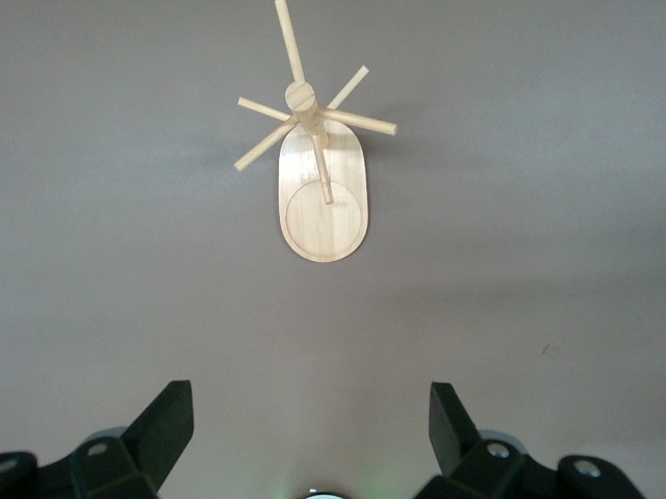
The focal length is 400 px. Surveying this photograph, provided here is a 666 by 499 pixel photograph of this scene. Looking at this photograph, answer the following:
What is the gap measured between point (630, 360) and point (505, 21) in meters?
0.577

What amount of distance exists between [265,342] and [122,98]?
0.443 meters

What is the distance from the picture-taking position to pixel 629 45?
23.33 inches

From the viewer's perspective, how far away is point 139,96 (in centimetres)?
61.2

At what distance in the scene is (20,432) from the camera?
699mm

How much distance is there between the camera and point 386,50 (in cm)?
59.9

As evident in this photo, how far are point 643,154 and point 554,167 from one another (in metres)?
0.137

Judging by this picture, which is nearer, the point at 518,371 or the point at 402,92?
the point at 402,92

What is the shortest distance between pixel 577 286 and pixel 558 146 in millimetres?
226

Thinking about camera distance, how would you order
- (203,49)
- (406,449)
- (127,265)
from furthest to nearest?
(406,449), (127,265), (203,49)

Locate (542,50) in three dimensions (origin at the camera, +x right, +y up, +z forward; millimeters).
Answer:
(307, 304, 595)

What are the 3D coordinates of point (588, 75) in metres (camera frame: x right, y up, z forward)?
(0.378, 0.268, 0.599)

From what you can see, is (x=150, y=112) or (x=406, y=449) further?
(x=406, y=449)

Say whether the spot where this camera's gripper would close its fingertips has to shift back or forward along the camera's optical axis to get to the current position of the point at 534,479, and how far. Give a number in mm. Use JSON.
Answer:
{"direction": "back", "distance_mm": 64}

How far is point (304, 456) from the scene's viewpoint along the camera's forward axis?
69.8cm

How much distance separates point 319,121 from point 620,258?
54.1cm

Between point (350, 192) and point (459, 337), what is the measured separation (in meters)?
0.297

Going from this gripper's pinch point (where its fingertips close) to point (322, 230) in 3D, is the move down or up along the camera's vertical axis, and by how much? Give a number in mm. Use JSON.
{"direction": "up", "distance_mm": 99}

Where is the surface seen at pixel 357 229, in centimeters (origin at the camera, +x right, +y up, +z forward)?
(3.3, 3.9, 63.0)

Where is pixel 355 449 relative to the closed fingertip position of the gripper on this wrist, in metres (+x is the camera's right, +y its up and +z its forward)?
(0.043, -0.277, 0.531)

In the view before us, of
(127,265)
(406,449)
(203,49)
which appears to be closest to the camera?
(203,49)

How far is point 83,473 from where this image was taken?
0.095 meters

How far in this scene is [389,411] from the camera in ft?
2.244

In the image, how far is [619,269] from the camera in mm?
641

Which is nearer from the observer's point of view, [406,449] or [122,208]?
[122,208]

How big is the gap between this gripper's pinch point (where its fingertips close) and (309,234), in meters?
0.479

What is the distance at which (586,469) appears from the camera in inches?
3.75
